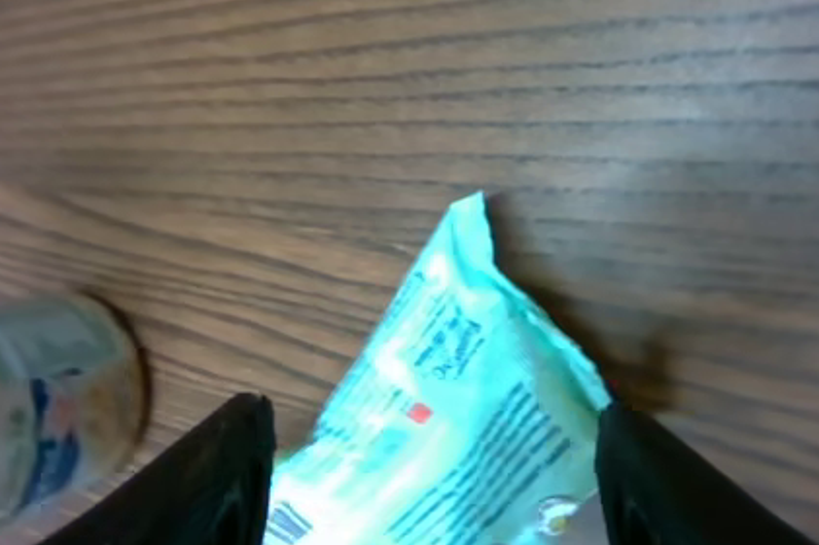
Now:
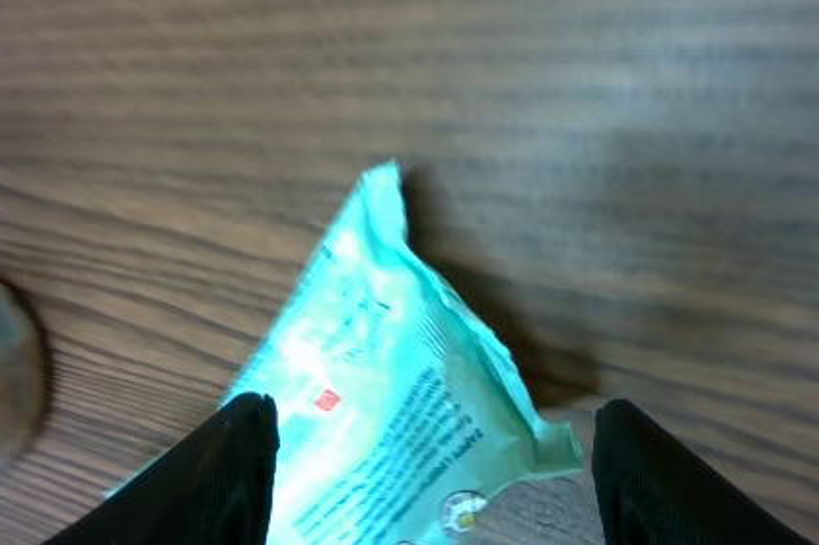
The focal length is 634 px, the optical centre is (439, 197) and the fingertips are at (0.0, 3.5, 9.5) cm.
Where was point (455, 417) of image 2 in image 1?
[545, 427]
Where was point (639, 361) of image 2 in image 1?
[713, 377]
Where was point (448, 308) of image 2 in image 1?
[534, 326]
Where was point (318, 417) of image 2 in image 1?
[410, 429]
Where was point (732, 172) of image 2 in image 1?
[799, 196]
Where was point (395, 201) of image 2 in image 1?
[483, 228]
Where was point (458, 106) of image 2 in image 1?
[533, 137]
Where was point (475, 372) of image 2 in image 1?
[563, 386]
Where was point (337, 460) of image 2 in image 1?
[428, 469]
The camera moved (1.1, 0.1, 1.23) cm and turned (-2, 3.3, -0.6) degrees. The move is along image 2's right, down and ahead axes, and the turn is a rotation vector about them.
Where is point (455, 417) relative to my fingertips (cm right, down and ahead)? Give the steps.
Match in image 1: (545, 427)
Lens distortion: small
Without the rotation = (545, 427) rotated by (2, -3.3, 0.6) degrees = (505, 401)
Disparity in x = 505 − 455 = 50 px
Pixels from centre = 505 − 439 = 66 px
Depth = (focal length × move right − pixels from centre × move ahead) / disparity = (634 × 1.1 − 66 × 1.23) / 50 = (697.4 − 81.18) / 50 = 616.22 / 50 = 12.3 cm
Right of the camera = (x − centre x) × depth / focal length = (455 − 439) × 12.3 / 634 = 0.3 cm
Down from the camera = (y − centre y) × depth / focal length = (417 − 197) × 12.3 / 634 = 4.3 cm
Offset = (right, down, depth) − fingertips = (0.3, 4.3, 12.3) − (0.0, 3.5, 9.5) = (0.3, 0.8, 2.8) cm
Between the fingers? no
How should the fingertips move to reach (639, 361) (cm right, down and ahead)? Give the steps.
Match in image 1: (713, 377)
Lens distortion: small
Without the rotation = (713, 377) rotated by (2, -3.3, 0.6) degrees = (667, 352)
Disparity in x = 667 − 639 = 28 px
Pixels from centre = 667 − 439 = 228 px
Depth = (focal length × move right − pixels from centre × move ahead) / disparity = (634 × 1.1 − 228 × 1.23) / 28 = (697.4 − 280.44) / 28 = 416.96 / 28 = 14.9 cm
Right of the camera = (x − centre x) × depth / focal length = (639 − 439) × 14.9 / 634 = 4.7 cm
Down from the camera = (y − centre y) × depth / focal length = (361 − 197) × 14.9 / 634 = 3.9 cm
Offset = (right, down, depth) − fingertips = (4.7, 3.9, 14.9) − (0.0, 3.5, 9.5) = (4.7, 0.4, 5.4) cm
Between the fingers? no
